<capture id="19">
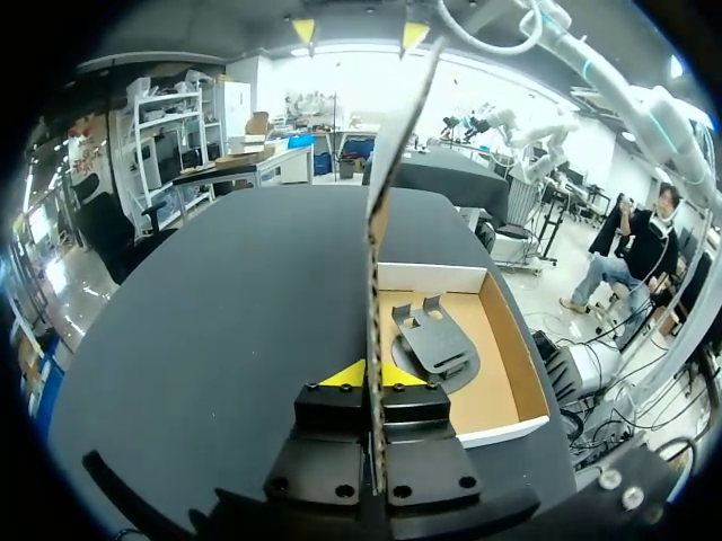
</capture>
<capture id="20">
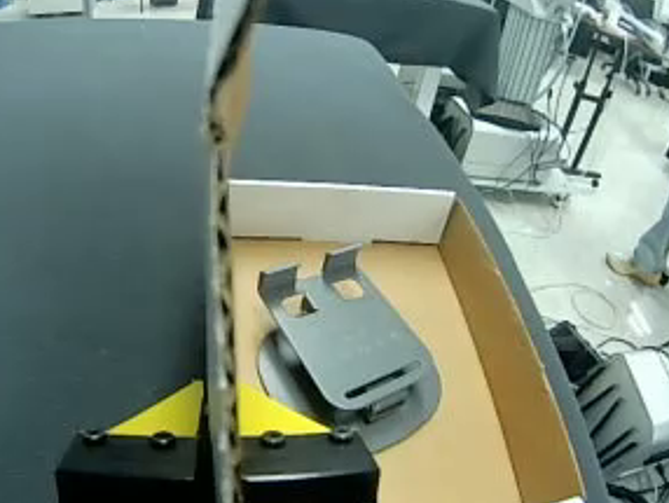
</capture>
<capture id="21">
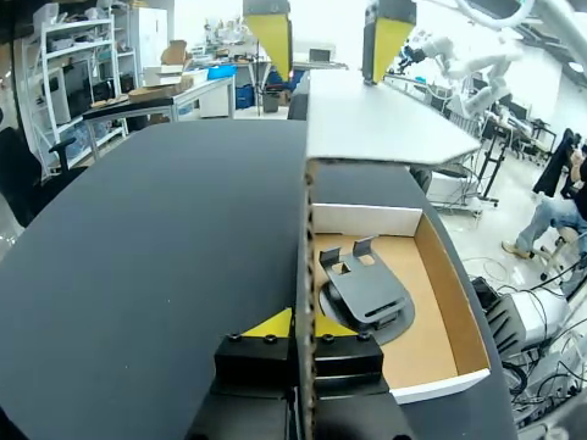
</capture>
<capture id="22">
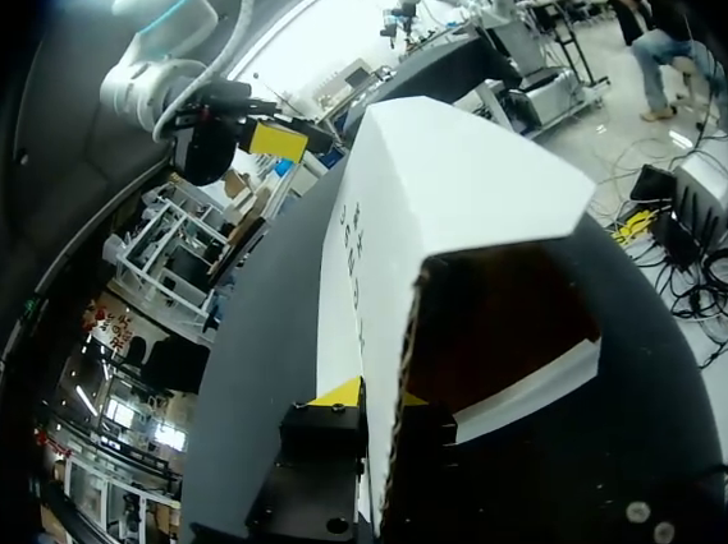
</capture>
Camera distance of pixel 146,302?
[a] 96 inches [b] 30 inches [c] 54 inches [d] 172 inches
a
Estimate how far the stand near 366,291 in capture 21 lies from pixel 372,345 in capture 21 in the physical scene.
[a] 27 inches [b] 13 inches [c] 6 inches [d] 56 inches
c
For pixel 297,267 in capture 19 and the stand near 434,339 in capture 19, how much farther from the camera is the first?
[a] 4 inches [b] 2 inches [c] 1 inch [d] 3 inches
a
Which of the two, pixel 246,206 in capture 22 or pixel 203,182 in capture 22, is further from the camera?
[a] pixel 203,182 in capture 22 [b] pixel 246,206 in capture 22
b
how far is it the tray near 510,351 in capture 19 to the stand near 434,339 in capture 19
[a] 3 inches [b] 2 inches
a
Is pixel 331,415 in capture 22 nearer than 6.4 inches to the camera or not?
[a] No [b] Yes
b
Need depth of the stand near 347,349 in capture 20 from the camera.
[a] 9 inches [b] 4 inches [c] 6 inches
a
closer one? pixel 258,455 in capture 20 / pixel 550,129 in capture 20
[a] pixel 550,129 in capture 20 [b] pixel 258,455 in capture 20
b
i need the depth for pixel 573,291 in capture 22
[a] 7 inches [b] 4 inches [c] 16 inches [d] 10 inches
b
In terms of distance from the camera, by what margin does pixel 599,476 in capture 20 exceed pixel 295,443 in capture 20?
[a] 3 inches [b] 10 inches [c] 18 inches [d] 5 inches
d
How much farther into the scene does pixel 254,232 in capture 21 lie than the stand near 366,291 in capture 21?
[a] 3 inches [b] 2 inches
a
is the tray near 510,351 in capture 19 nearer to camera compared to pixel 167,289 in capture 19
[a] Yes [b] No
a
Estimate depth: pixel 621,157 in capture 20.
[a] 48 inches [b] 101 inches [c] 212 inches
b
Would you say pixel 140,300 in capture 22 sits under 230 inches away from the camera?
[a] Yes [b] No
a
